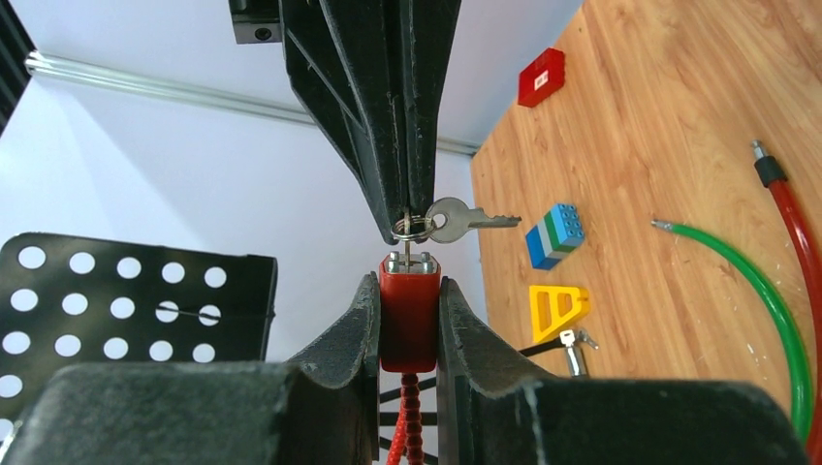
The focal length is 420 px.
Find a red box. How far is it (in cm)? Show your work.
Location: (540, 77)
Endpoints: (517, 101), (564, 58)
Size in the image = √((564 − 517)² + (101 − 58)²) = 64 px
Real size ≈ 11.0 cm
Distance = focal length × real size / size in the image = 420 × 11.0 / 64 = 72.2 cm
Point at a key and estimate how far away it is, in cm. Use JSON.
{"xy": [466, 218], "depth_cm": 13.0}
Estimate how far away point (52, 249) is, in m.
0.421
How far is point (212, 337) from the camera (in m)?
0.461
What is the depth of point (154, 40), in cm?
79.9
